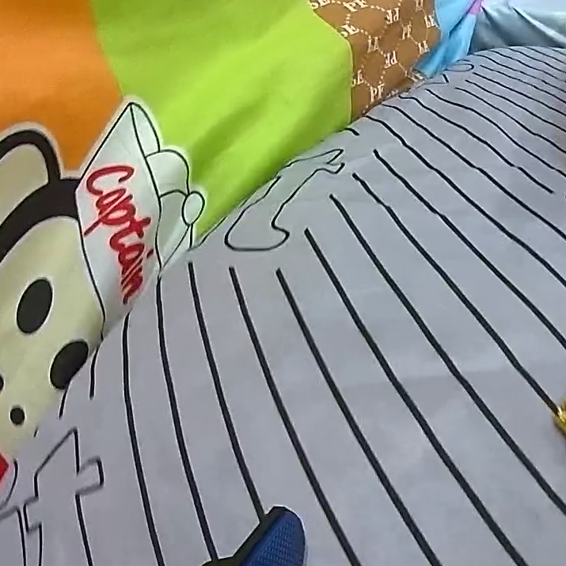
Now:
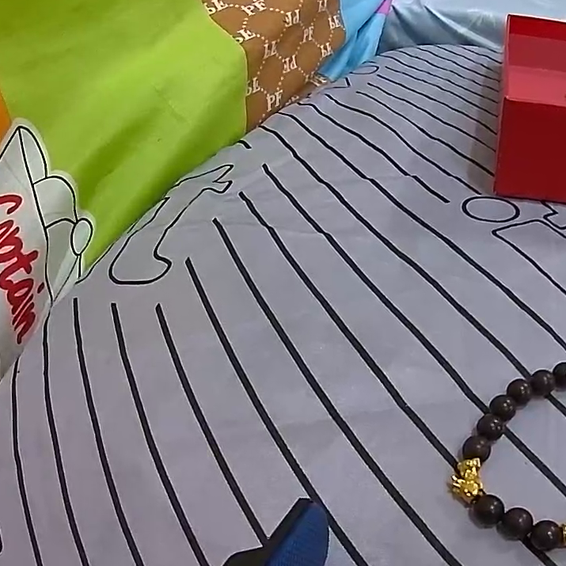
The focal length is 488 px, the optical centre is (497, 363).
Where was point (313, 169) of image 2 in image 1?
[422, 156]
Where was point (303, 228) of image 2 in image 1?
[417, 207]
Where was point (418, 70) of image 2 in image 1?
[513, 69]
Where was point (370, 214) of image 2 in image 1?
[481, 199]
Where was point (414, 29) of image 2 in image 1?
[504, 30]
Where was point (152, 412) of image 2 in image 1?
[275, 363]
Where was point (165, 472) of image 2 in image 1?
[287, 416]
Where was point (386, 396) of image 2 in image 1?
[502, 357]
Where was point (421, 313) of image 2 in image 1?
[533, 287]
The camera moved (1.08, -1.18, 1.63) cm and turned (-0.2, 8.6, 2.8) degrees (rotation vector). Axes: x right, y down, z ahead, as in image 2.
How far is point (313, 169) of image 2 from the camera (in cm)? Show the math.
Same point in image 1: (422, 156)
Lens distortion: too large to triangulate
Depth ≈ 22.0 cm
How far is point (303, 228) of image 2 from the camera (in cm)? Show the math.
Same point in image 1: (417, 207)
Lens distortion: too large to triangulate
Depth ≈ 18.8 cm
